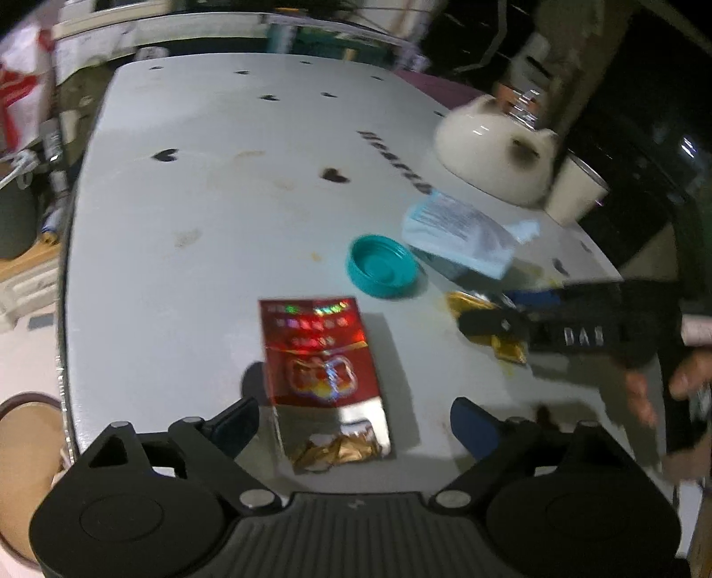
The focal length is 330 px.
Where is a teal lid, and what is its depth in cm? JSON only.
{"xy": [382, 266], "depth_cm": 23.2}
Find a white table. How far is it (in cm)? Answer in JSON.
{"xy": [222, 200], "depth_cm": 23.6}
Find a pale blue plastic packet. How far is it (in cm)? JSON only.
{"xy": [462, 231], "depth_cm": 20.9}
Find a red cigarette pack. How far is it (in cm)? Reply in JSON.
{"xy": [321, 355], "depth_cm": 15.4}
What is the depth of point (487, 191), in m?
0.388
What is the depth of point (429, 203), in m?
0.234
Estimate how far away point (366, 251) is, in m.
0.232
